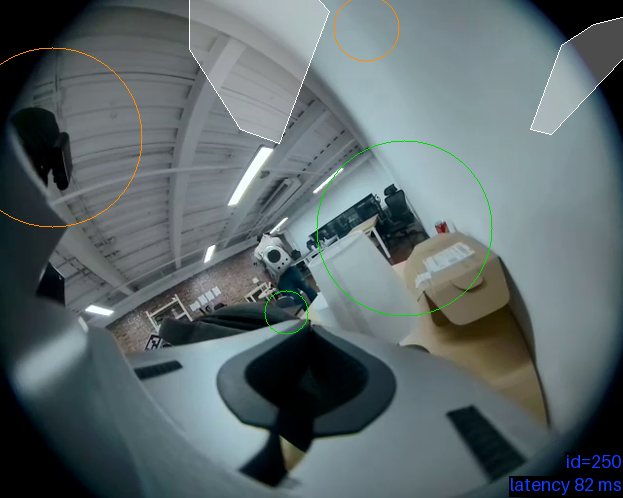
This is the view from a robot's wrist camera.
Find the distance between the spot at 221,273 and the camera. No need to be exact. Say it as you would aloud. four hundred twelve centimetres
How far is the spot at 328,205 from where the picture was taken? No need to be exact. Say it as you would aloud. four hundred eighty-four centimetres
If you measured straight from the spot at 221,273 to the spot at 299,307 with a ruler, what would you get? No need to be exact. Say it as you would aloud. four hundred one centimetres
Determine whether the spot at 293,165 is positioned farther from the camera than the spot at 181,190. yes
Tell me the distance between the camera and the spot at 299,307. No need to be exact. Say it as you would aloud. one hundred fifteen centimetres
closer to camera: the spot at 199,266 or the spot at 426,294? the spot at 426,294
